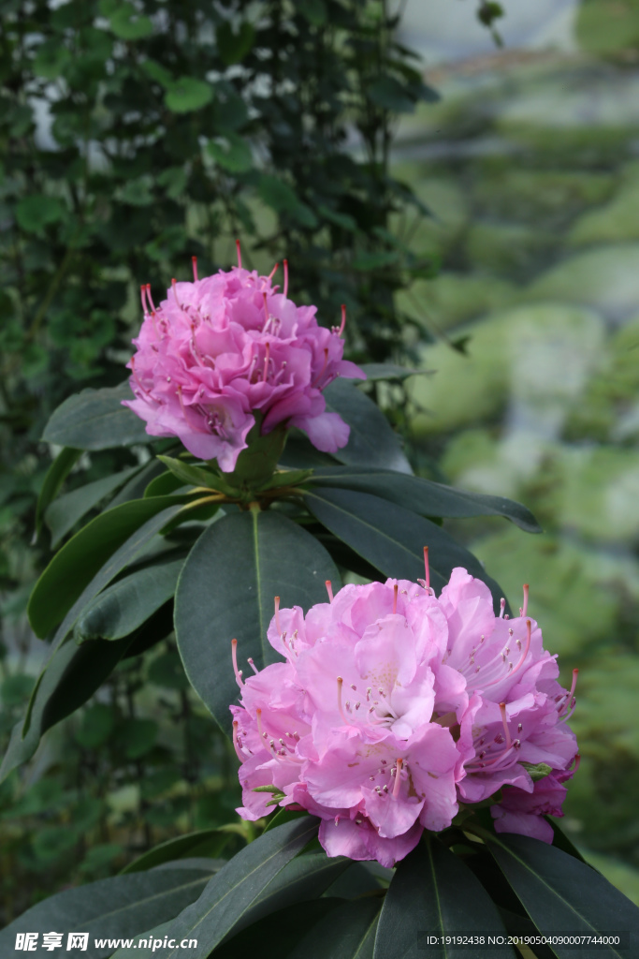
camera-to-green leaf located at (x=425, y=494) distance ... 64.7 cm.
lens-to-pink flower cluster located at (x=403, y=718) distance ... 47.6 cm.
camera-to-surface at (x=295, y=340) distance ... 60.5 cm.
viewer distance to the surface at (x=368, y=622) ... 49.8 cm.
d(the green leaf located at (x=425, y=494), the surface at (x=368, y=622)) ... 16.2 cm.
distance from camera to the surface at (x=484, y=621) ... 49.8 cm.
